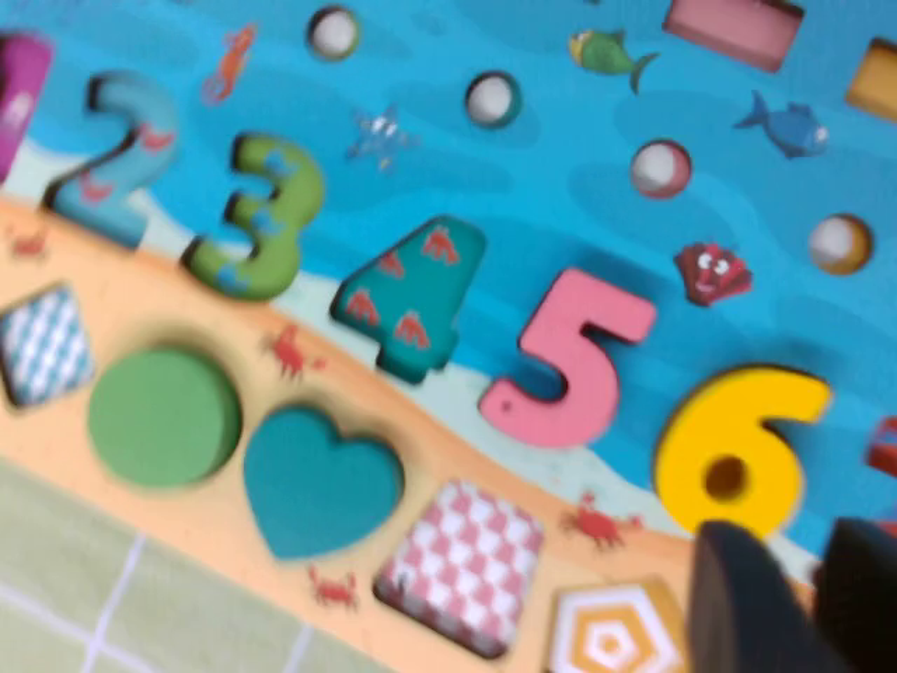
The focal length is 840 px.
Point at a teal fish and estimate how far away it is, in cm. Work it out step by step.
Location: (599, 52)
Opposite edges: (575, 36), (644, 69)
Apparent span = sqrt((644 - 575)^2 + (69 - 36)^2) = 76 px
Physical span ≈ 1.6 cm
Depth = focal length * physical span / apparent span = 840 * 1.6 / 76 = 17.7 cm
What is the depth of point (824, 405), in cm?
17.1
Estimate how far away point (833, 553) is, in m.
0.11
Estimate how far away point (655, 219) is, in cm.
17.8
